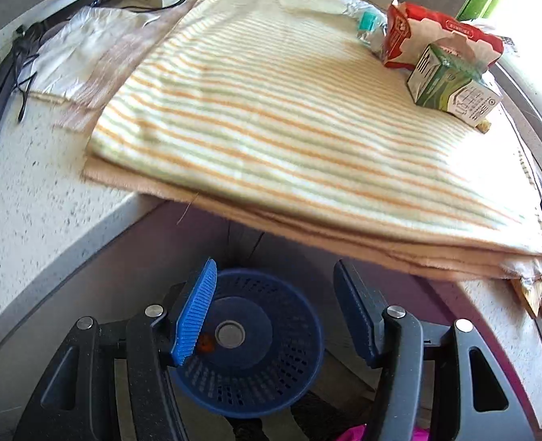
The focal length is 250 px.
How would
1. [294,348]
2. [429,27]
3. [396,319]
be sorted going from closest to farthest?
[396,319]
[429,27]
[294,348]

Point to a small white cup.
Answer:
(229, 335)

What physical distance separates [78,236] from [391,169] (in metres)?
0.255

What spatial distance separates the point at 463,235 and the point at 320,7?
43.9 centimetres

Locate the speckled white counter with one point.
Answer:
(31, 195)

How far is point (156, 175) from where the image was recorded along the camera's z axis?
162 mm

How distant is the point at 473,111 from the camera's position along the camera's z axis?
0.207 m

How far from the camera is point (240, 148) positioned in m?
0.178

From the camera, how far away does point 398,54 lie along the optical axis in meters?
0.220

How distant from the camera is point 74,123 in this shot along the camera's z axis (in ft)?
0.545

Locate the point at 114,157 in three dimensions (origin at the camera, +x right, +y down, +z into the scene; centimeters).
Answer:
(-11.8, -4.5, 15.6)

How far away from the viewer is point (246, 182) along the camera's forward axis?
17.4 centimetres

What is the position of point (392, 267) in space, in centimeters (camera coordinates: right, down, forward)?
(10.8, 4.3, 20.0)

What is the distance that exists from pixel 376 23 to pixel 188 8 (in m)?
0.297

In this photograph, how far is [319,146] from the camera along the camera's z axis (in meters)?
0.193

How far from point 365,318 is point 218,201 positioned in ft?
0.444

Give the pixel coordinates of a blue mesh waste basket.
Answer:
(272,365)

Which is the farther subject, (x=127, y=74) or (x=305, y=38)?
(x=305, y=38)

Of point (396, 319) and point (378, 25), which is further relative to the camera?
point (378, 25)

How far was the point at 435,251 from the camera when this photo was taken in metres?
0.187
